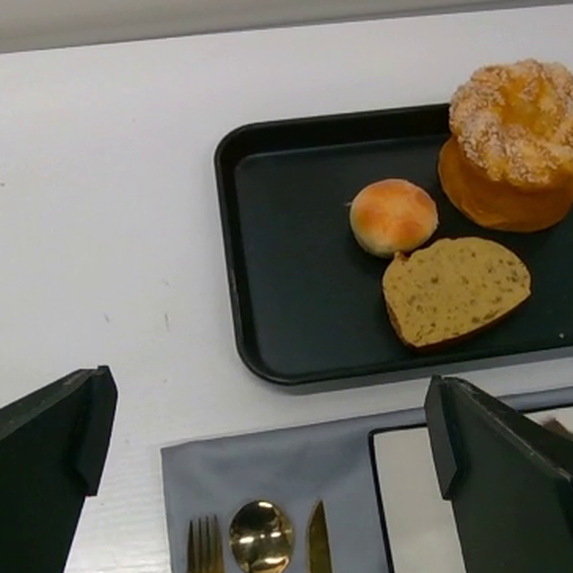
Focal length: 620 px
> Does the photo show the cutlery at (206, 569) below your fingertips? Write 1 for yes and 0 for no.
1
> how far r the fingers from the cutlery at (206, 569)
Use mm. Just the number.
270
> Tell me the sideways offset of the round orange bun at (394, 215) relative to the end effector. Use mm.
right by 81
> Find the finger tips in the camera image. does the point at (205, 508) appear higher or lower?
lower
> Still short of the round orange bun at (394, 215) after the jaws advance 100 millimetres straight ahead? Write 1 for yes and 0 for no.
1
